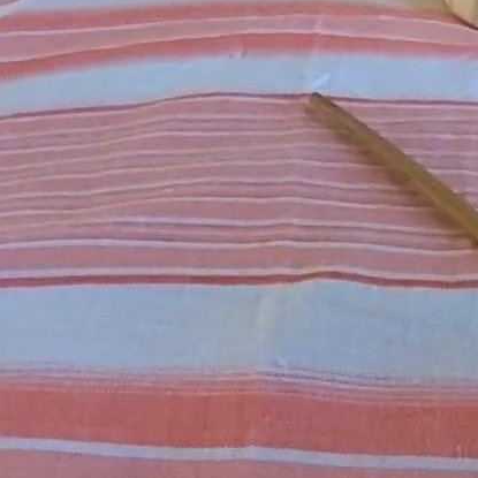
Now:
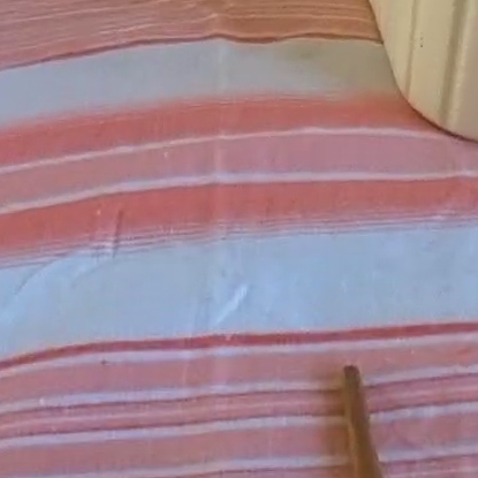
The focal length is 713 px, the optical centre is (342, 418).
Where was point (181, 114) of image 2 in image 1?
[293, 4]
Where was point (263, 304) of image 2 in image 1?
[338, 83]
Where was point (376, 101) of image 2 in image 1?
[430, 11]
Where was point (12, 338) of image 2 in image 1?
[161, 90]
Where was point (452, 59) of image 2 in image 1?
out of view
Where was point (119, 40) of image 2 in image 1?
out of view
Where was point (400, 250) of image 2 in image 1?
[435, 69]
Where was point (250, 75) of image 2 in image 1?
out of view
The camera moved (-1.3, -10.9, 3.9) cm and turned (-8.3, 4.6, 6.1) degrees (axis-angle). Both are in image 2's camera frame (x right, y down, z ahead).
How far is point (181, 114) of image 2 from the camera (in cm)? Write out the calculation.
Match in image 1: (293, 4)
Lens distortion: too large to triangulate
Depth ≈ 17.7 cm
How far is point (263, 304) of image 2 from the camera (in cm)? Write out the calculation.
Match in image 1: (338, 83)
Lens distortion: too large to triangulate
Depth ≈ 15.0 cm
